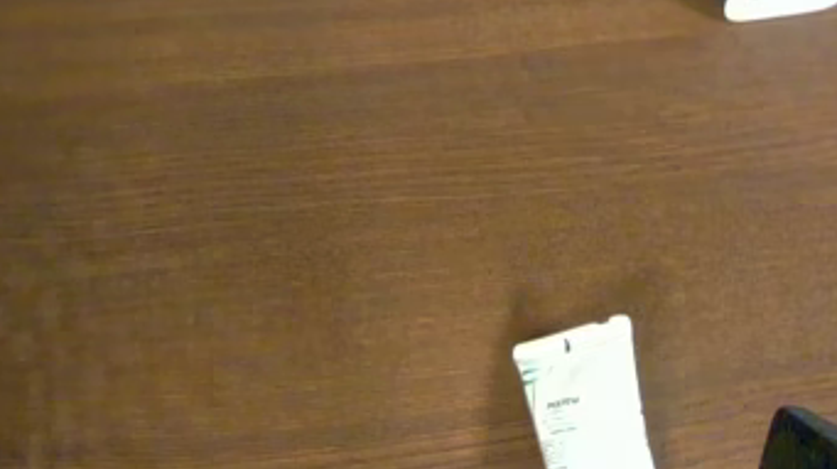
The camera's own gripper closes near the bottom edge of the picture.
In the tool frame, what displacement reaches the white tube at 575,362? 11.2 centimeters right; 21.6 centimeters down; 28.3 centimeters forward
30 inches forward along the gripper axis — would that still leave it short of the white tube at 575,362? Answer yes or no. no
